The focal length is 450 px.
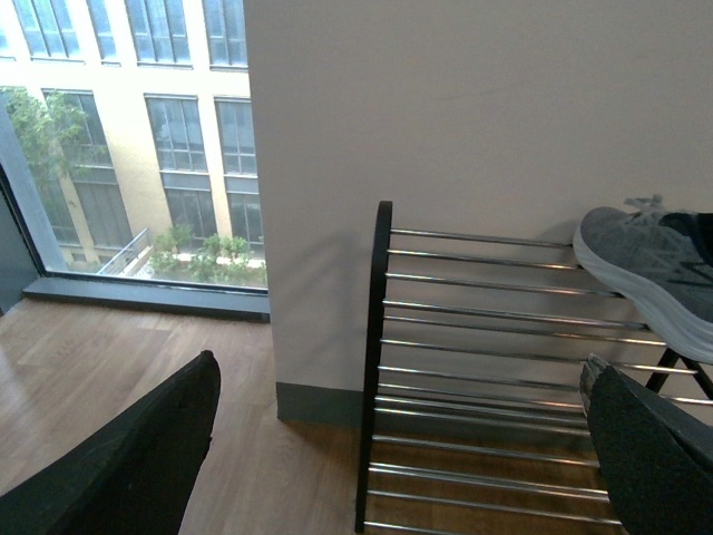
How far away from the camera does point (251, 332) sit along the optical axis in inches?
44.51

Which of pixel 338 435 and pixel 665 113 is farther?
pixel 338 435

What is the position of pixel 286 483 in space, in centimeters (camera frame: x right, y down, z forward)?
(-12.6, 38.2, 80.4)

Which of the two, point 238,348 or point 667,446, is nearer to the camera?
point 667,446

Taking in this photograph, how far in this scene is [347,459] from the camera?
0.847m

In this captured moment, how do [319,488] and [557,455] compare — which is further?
[319,488]

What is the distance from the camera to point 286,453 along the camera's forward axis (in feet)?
2.804

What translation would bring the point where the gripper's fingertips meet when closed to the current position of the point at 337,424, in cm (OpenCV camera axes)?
(-4.8, 28.5, 79.7)

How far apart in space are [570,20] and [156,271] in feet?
3.660

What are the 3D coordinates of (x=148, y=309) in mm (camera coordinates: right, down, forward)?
(-561, 99, 1197)

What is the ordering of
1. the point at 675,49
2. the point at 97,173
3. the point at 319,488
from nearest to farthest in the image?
the point at 675,49
the point at 319,488
the point at 97,173

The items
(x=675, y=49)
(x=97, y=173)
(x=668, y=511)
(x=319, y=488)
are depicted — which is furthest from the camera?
(x=97, y=173)

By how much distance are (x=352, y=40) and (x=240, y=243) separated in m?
0.719

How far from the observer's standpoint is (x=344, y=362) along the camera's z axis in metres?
0.789

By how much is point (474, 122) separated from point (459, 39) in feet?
0.310

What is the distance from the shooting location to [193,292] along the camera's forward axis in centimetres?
121.6

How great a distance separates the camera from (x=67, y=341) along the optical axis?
1.090m

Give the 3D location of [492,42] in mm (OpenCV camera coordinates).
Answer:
(153, -257, 493)

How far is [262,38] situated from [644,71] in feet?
1.422

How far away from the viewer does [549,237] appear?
1.975 feet

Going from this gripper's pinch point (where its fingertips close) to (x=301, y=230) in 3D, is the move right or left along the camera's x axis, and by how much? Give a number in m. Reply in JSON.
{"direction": "left", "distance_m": 0.089}

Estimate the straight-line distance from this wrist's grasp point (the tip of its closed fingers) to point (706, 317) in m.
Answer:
0.381

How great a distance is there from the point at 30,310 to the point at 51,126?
1.649 ft

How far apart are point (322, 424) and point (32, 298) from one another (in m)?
0.922

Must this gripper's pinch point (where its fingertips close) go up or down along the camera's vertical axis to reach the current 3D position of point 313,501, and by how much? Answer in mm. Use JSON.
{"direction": "down", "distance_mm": 381}

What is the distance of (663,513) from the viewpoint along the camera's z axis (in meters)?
0.071

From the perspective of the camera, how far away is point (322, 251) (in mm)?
663
